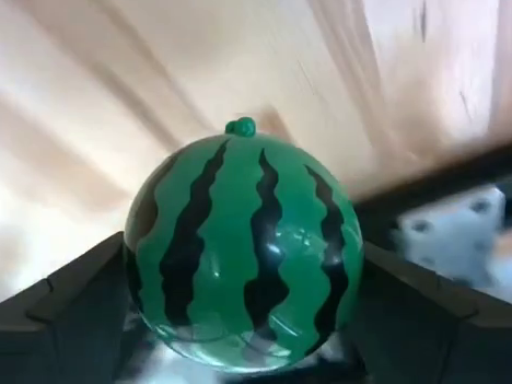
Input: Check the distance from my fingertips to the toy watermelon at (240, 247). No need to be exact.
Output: 4 centimeters
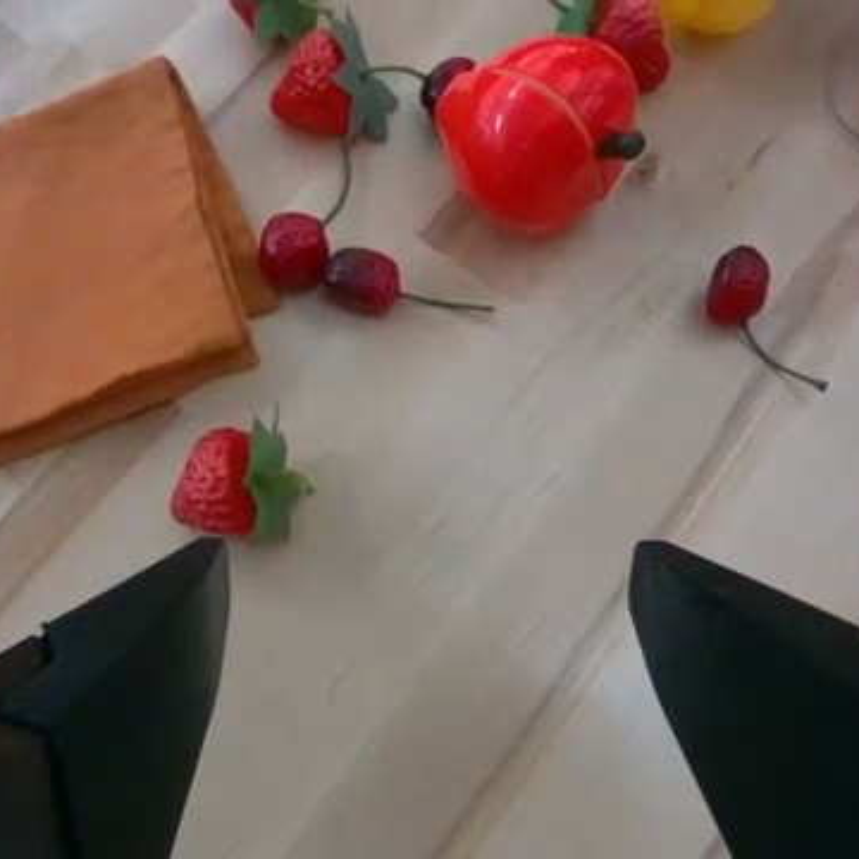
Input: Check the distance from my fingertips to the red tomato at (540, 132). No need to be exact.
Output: 16 centimeters
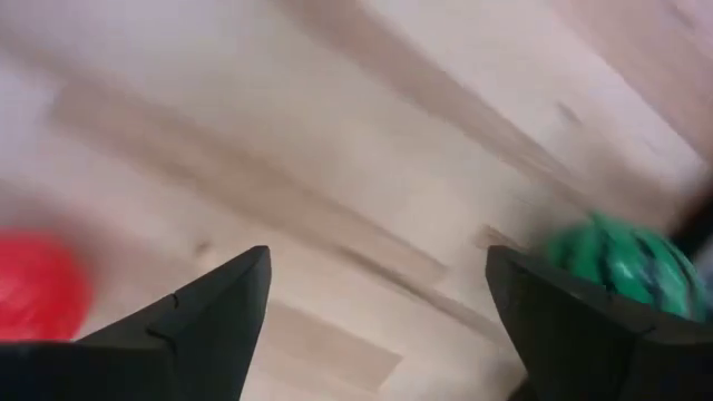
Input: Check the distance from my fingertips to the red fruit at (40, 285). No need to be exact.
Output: 12 centimeters
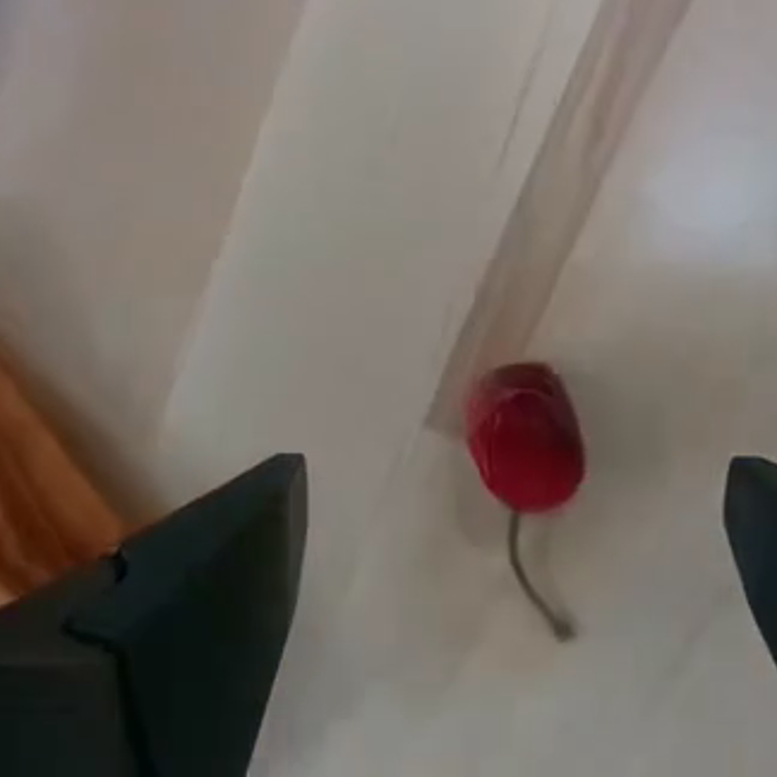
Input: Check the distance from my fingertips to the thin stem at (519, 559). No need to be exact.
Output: 4 centimeters
